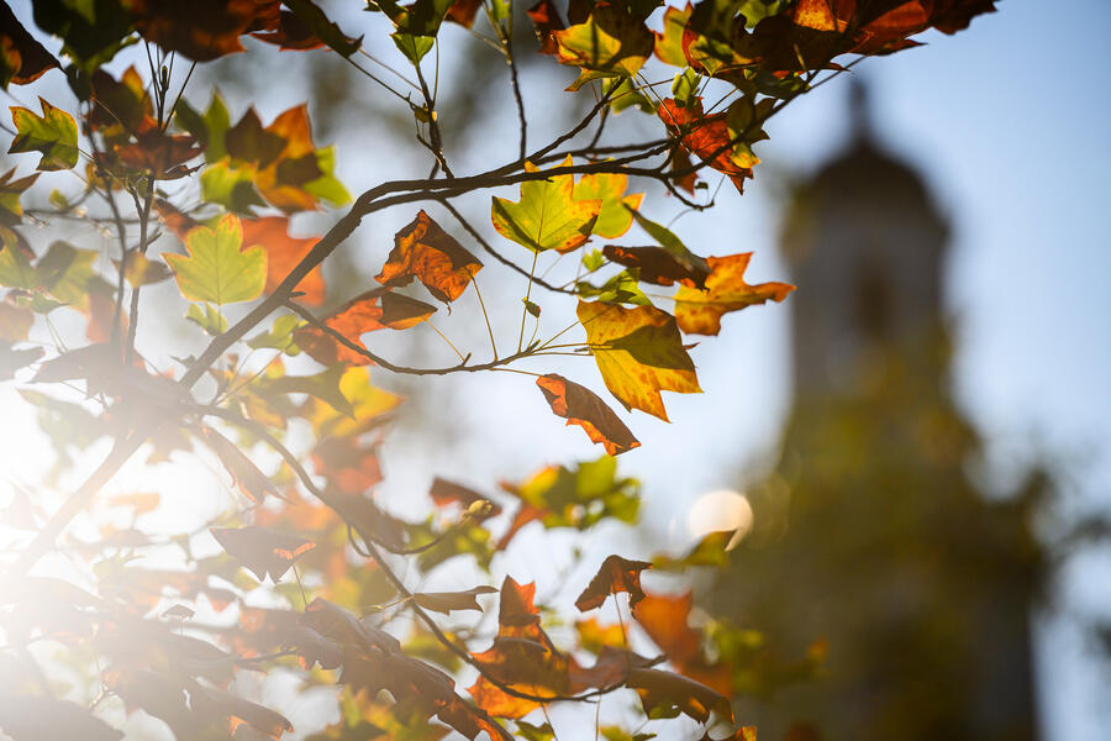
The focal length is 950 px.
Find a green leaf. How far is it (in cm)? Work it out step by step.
Position in the image: (546, 214)
Opposite edges: (490, 216), (600, 210)
Size in the image = sqrt((600 - 490)^2 + (216 - 210)^2) = 110 px
Actual size ≈ 9.5 cm
Distance = focal length * actual size / size in the image = 950 * 9.5 / 110 = 82.0 cm
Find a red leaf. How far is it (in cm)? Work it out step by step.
Position in the image: (262, 548)
Opposite edges: (209, 531), (303, 555)
Size in the image = sqrt((303 - 209)^2 + (555 - 531)^2) = 97 px
Actual size ≈ 8.0 cm
Distance = focal length * actual size / size in the image = 950 * 8.0 / 97 = 78.4 cm
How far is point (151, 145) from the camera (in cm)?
84.1
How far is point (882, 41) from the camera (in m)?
0.78
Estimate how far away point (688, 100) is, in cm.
86.6
